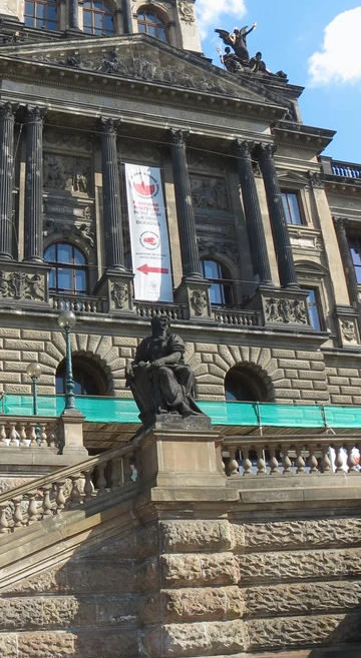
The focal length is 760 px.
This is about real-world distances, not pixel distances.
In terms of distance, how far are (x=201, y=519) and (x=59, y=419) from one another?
7316mm

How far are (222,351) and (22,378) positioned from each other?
824cm

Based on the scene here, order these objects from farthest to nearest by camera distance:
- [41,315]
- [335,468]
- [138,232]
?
[138,232] → [41,315] → [335,468]

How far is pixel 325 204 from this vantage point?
41.3m

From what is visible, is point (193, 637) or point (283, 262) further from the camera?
point (283, 262)

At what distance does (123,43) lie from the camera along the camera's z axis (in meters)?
36.2

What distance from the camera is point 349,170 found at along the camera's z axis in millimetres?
47963

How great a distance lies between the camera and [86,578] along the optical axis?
11.9 metres

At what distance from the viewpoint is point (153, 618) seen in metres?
11.6

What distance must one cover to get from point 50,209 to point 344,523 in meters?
23.2

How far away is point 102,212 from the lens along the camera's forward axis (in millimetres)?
33551

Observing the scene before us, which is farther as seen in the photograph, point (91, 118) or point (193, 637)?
point (91, 118)

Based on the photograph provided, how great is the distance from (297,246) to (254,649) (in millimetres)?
29435

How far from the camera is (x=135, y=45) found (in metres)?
36.6

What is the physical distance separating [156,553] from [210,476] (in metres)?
1.60

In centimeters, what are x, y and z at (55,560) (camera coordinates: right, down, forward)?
(-201, 372, 1180)

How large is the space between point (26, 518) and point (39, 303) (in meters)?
16.4

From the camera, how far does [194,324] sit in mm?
30129

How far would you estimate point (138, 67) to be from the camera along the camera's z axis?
36.3 m

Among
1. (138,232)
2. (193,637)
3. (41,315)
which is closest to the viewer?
(193,637)

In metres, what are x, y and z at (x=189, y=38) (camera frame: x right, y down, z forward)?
(0.42, -16.19, 45.05)

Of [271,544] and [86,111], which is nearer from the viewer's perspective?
[271,544]

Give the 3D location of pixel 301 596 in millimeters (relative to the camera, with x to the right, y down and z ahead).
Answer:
(2051, 4516, 12473)
